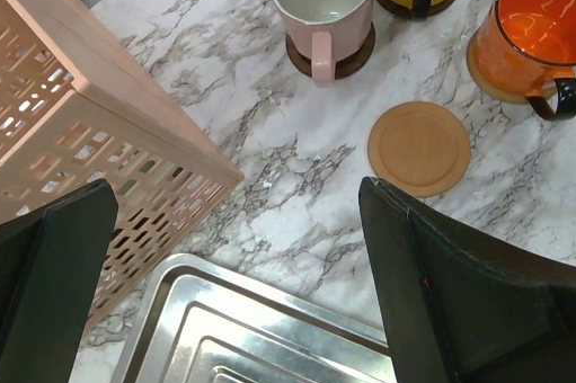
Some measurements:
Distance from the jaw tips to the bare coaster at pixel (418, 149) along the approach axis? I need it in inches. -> Approx. 6.5 inches
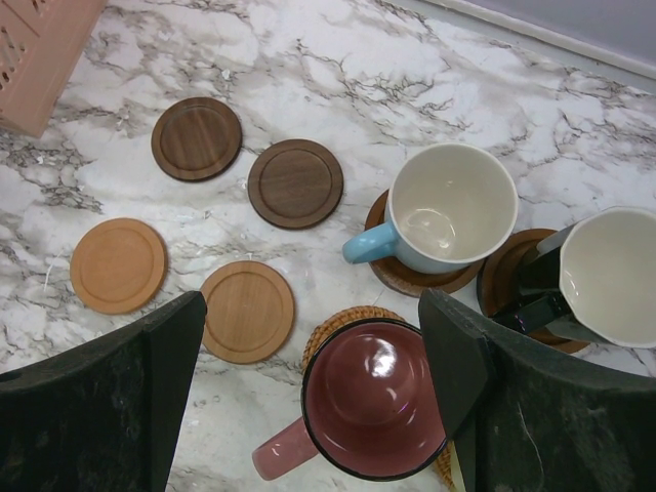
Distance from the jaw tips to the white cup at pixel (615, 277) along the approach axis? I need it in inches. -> Approx. 2.7 inches
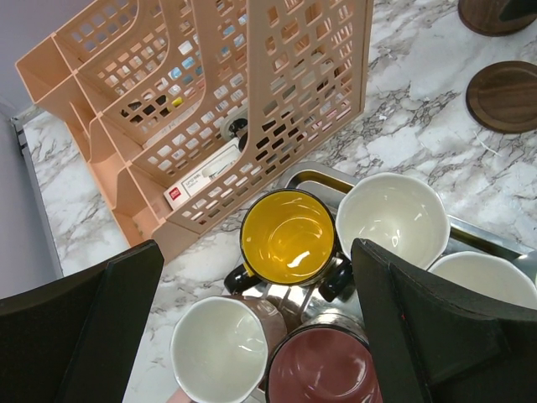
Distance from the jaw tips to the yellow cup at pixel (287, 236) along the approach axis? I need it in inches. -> Approx. 5.3 inches
